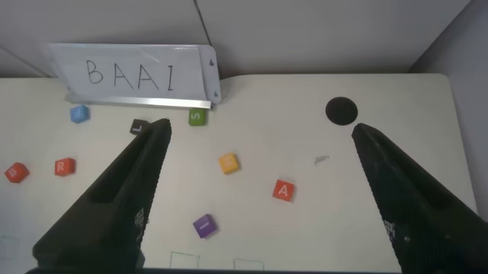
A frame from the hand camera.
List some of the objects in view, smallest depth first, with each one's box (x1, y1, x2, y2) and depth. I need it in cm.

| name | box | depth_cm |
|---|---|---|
| purple letter cube | [193, 214, 217, 238] | 42.0 |
| red letter cube | [273, 180, 294, 202] | 42.3 |
| yellow cube | [219, 153, 239, 174] | 44.7 |
| green letter cube | [188, 109, 206, 126] | 48.5 |
| red letter cube | [55, 158, 75, 176] | 48.5 |
| white sign board | [49, 43, 220, 107] | 48.9 |
| red letter cube | [5, 162, 29, 183] | 49.4 |
| black letter cube | [130, 119, 150, 135] | 49.4 |
| blue letter cube | [70, 105, 89, 123] | 51.9 |

